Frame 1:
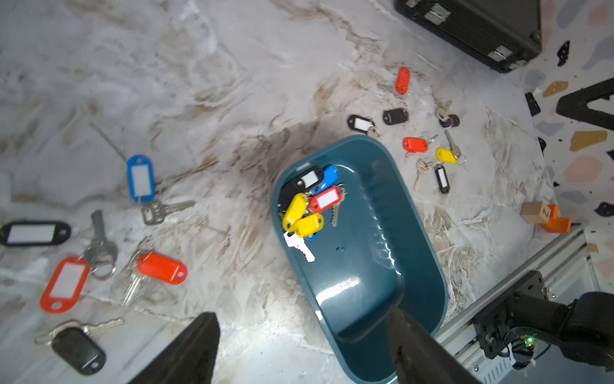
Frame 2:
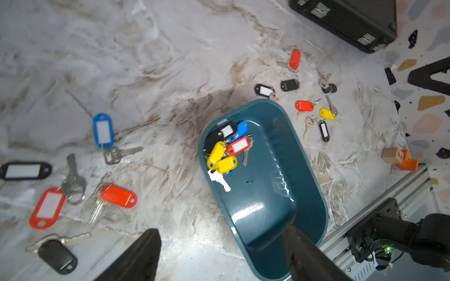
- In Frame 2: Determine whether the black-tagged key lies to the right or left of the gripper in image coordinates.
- Left
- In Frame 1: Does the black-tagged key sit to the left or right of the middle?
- Left
